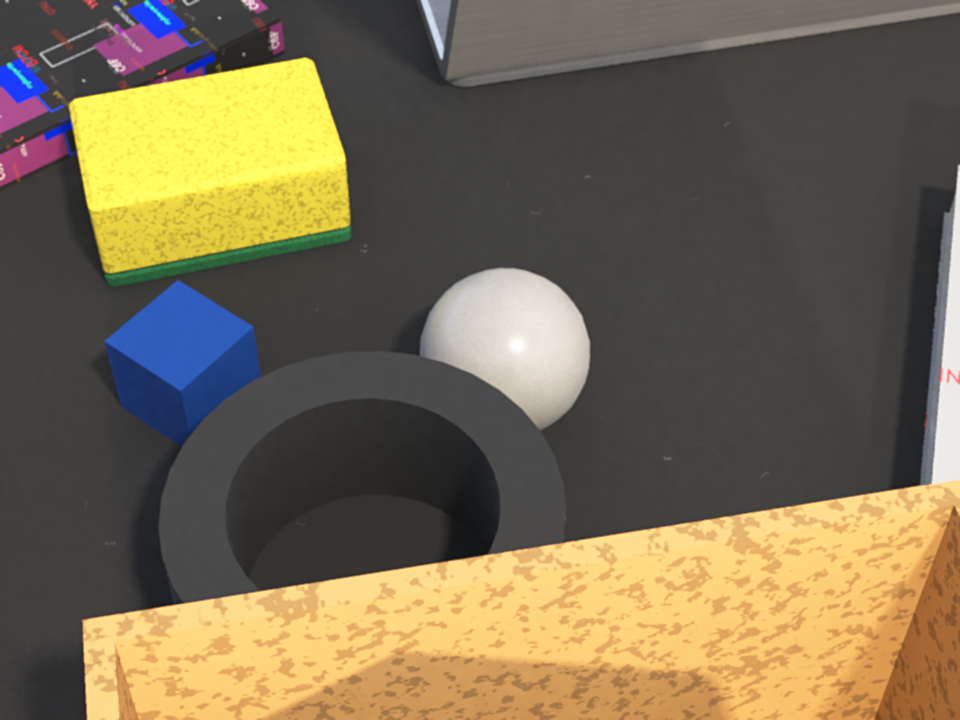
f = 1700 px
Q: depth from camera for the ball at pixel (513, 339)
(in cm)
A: 50.6
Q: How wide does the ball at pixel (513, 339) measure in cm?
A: 5.1
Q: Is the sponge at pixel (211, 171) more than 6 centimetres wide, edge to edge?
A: yep
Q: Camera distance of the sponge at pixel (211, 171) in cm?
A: 56.6
